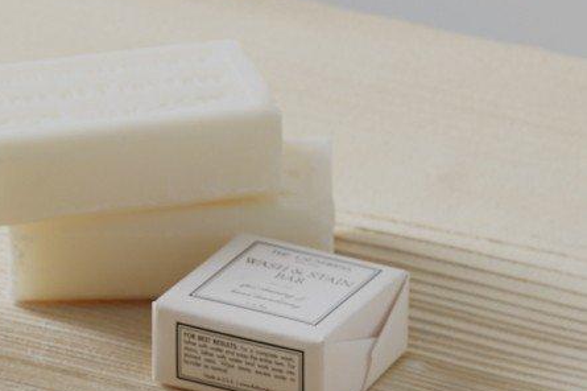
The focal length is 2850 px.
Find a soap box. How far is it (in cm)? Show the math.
Location: (280, 325)
Opposite edges: (153, 332), (405, 322)
Apparent size = √((405 − 153)² + (332 − 322)²) = 252 px
True size ≈ 7.1 cm
Distance = focal length × true size ÷ apparent size = 2850 × 7.1 ÷ 252 = 80.3 cm
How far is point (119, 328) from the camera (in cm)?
85.1
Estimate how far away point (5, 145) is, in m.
0.817
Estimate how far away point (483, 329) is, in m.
0.856
